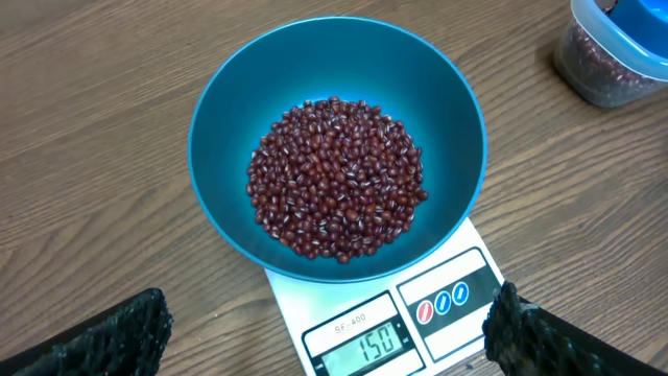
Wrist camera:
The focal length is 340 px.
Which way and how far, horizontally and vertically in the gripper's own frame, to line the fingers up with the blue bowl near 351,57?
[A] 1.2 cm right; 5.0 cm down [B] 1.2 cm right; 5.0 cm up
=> [B] 1.2 cm right; 5.0 cm up
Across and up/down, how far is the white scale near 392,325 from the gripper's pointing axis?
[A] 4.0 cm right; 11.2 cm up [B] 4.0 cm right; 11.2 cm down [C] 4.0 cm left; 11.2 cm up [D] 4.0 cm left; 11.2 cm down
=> [B] 4.0 cm right; 11.2 cm down
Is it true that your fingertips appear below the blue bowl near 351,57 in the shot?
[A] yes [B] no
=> [A] yes
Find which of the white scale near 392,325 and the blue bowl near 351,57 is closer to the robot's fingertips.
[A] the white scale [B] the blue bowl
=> [A] the white scale
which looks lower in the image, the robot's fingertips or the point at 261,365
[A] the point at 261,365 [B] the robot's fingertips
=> [A] the point at 261,365
